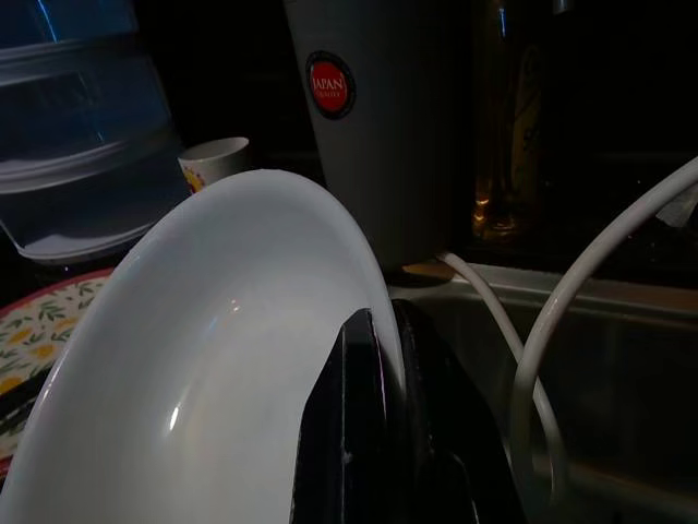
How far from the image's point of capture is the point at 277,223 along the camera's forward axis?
13.7 centimetres

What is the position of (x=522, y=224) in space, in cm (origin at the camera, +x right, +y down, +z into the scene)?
(14.9, -2.3, 37.4)

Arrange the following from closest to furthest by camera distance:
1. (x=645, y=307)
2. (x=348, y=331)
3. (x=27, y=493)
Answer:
(x=348, y=331) < (x=27, y=493) < (x=645, y=307)

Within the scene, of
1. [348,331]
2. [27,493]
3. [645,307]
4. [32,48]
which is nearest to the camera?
[348,331]

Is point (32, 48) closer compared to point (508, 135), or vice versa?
point (508, 135)

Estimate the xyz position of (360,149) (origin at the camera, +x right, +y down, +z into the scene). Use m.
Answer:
(0.008, -0.075, 0.320)

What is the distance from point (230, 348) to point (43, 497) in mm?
71

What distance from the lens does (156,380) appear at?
0.16 metres

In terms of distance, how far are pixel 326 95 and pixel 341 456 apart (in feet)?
0.92

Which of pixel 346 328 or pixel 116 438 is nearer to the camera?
pixel 346 328

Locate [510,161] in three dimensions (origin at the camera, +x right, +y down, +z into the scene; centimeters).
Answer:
(12.6, -7.1, 34.2)

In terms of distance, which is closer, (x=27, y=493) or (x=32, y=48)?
(x=27, y=493)

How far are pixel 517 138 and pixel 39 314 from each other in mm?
427

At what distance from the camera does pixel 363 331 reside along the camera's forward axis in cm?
8.6

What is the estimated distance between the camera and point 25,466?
0.452 feet

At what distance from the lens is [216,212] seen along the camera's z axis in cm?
14.7

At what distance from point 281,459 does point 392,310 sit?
7.3cm

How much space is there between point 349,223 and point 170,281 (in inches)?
3.68

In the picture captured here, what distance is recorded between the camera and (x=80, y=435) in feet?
0.49

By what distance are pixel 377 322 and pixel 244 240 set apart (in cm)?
7.9

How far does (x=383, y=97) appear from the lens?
29.6 centimetres

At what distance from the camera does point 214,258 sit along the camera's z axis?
0.16 m

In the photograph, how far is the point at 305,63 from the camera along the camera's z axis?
0.31 meters
